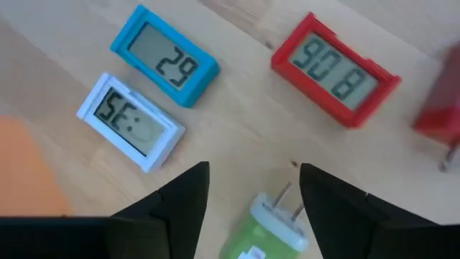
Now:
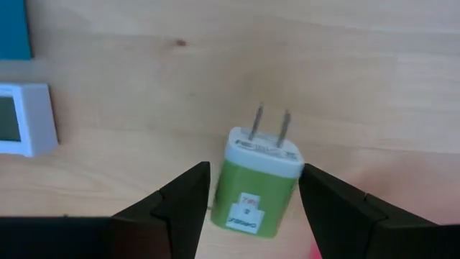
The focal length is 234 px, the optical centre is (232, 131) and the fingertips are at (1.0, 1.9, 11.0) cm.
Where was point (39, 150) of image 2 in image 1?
[152, 170]
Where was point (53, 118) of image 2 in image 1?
[171, 151]
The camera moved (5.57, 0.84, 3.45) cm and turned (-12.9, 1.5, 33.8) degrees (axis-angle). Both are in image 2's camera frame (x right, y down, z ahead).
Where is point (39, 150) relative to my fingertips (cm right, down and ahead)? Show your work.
Match in image 1: (152, 170)
Lens distortion: small
Without the rotation = (152, 170) rotated by (12.9, -1.5, -33.8) degrees = (168, 159)
Disparity in x = 168 - 39 = 129 px
Pixels from centre = 168 - 232 = -64 px
Depth = (focal length * move right - pixels from centre * move ahead) / disparity = (234 * 5.57 - (-64) * 3.45) / 129 = (1303.38 - (-220.8)) / 129 = 1524.18 / 129 = 11.8 cm
Right of the camera: about -9.9 cm
Down from the camera: about 1.0 cm
From the fingertips = (right, down, depth) - fingertips = (-9.9, 1.0, 11.8) - (1.0, 1.9, 11.0) = (-10.9, -0.9, 0.8) cm
Between the fingers? no
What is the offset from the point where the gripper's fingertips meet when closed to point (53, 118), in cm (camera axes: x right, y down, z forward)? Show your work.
Match in image 1: (171, 151)
Lens distortion: small
Without the rotation = (171, 151) rotated by (12.9, -1.5, -33.8) degrees = (172, 133)
Disparity in x = 172 - 53 = 119 px
Pixels from centre = 172 - 232 = -60 px
Depth = (focal length * move right - pixels from centre * move ahead) / disparity = (234 * 5.57 - (-60) * 3.45) / 119 = (1303.38 - (-207)) / 119 = 1510.38 / 119 = 12.7 cm
Right of the camera: about -9.9 cm
Down from the camera: about -0.7 cm
From the fingertips = (right, down, depth) - fingertips = (-9.9, -0.7, 12.7) - (1.0, 1.9, 11.0) = (-10.9, -2.6, 1.7) cm
Between the fingers? no
